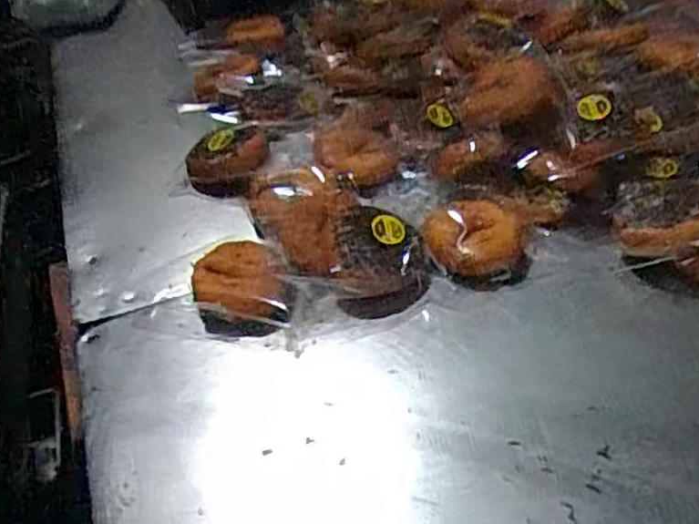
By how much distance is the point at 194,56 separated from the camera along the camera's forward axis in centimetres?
114.0

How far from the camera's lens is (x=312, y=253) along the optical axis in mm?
706

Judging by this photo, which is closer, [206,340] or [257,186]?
[206,340]

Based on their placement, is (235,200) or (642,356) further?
(235,200)

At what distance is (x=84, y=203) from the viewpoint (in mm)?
912

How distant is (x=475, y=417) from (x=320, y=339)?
16.1 cm

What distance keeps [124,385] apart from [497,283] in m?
0.36

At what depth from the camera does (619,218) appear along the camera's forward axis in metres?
0.69

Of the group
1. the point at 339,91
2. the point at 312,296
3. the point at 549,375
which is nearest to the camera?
the point at 549,375

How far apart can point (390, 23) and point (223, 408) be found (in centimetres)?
59.1

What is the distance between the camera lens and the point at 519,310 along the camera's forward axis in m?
0.67

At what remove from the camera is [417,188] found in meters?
0.79

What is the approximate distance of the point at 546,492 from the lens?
53.3 cm

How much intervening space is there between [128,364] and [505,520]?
37.3 cm

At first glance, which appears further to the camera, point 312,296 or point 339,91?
point 339,91

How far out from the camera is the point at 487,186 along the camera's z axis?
2.465 ft

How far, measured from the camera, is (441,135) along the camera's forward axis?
31.25 inches

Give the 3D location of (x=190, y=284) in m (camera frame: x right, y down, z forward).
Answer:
(-0.159, 0.023, 0.722)

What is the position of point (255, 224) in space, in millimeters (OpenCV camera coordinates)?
(-102, -41, 783)

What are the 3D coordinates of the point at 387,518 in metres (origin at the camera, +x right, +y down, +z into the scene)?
(0.028, 0.191, 0.531)

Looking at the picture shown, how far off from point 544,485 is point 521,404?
0.07 m

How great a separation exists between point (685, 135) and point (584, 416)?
35.3cm

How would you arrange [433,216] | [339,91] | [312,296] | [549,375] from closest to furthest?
[549,375]
[312,296]
[433,216]
[339,91]
